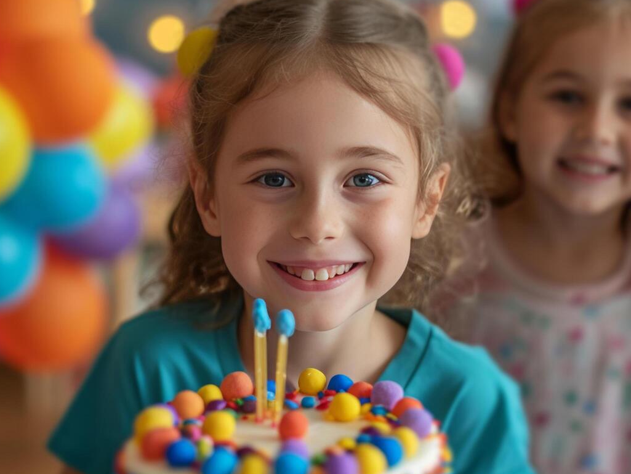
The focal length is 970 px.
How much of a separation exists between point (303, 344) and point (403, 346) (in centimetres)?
12

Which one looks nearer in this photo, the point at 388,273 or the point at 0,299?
the point at 388,273

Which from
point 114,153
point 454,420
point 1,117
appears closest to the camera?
point 454,420

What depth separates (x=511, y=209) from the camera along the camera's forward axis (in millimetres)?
1666

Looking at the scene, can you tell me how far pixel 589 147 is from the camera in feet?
4.80

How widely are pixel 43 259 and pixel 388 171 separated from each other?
5.96 ft

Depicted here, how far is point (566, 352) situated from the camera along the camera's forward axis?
166cm

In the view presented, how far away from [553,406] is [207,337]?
0.84 m

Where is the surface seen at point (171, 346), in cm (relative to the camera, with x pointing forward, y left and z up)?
(104, 15, -12)

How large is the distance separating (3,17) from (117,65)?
1.26 meters

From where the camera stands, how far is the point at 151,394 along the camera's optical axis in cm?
106

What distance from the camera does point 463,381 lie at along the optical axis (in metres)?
1.04

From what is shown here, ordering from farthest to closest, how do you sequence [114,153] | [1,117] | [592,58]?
[114,153], [1,117], [592,58]

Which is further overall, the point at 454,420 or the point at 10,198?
the point at 10,198

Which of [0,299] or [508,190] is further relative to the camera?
[0,299]

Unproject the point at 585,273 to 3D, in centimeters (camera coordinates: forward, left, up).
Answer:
(167, -47, -6)

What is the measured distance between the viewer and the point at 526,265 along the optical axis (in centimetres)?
167

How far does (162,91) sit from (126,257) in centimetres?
74

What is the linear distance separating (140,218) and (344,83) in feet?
7.02

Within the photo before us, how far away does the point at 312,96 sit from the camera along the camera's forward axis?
2.66ft

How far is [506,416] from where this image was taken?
110 centimetres

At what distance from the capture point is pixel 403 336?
978mm

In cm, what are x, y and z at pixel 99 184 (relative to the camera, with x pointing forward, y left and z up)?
(236, 52, 13)
